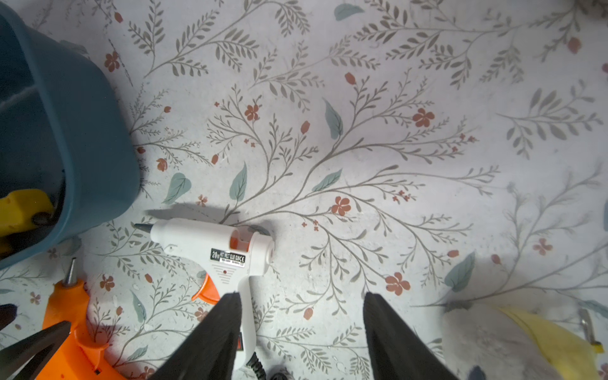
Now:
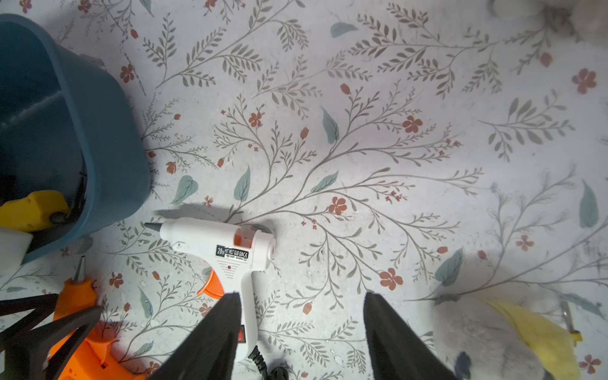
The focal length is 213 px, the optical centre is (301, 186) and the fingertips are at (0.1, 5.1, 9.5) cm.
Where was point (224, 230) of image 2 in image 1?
[219, 233]
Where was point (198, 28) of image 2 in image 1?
[188, 11]
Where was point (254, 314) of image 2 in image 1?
[252, 319]
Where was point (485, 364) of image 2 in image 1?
out of view
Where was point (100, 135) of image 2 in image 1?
[80, 129]
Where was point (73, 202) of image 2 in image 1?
[57, 202]
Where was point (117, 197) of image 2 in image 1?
[103, 197]
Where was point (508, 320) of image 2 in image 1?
[526, 331]
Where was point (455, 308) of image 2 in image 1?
[467, 317]
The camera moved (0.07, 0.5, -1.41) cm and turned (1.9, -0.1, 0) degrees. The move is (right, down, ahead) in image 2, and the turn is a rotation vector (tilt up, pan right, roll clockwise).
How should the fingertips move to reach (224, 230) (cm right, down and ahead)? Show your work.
Same point in image 1: (219, 233)
Lens distortion: small
Corrected for the turn = (219, 233) rotated by (-1.9, 0.1, 0) degrees = (219, 240)
Disparity in y = 240 - 230 = 10 px
Pixels from centre = 240 - 186 = 54 px
Depth = (focal length × move down - pixels from centre × move ahead) / disparity = (213 × 0.5 - 54 × (-1.41)) / 10 = (106.5 - (-76.14)) / 10 = 182.64 / 10 = 18.3 cm
Right of the camera ≈ -6.6 cm
Down from the camera ≈ 3.5 cm
From the fingertips = (right, down, depth) - fingertips = (-6.6, 3.5, 18.3) - (0.1, 5.1, 9.5) = (-6.7, -1.6, 8.8) cm
Would closing now pinch that exact spot? no
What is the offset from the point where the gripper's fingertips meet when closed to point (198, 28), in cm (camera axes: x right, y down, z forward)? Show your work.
Same point in image 1: (188, 11)
Lens distortion: small
Corrected for the turn = (188, 11) rotated by (-1.9, 0.1, 0) degrees = (191, 23)
Disparity in x = 191 - 198 = -7 px, too small to triangulate
Estimated depth ≈ 20.4 cm
Right of the camera ≈ -9.9 cm
Down from the camera ≈ -14.1 cm
From the fingertips = (right, down, depth) - fingertips = (-9.9, -14.1, 20.4) - (0.1, 5.1, 9.5) = (-10.0, -19.2, 10.9) cm
Would closing now pinch that exact spot? no
